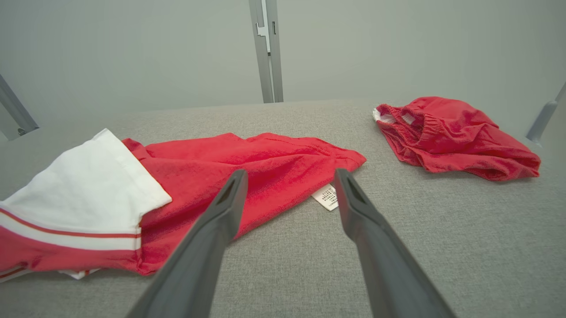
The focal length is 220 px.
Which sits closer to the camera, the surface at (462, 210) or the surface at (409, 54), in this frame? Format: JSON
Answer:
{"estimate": "surface at (462, 210)"}
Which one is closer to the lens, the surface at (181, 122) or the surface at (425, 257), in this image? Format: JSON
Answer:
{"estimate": "surface at (425, 257)"}
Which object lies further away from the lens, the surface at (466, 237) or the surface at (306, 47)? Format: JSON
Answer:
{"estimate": "surface at (306, 47)"}
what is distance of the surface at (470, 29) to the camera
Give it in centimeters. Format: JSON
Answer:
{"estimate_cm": 64.6}
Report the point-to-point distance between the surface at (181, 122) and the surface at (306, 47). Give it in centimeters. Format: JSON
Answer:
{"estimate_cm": 48.8}
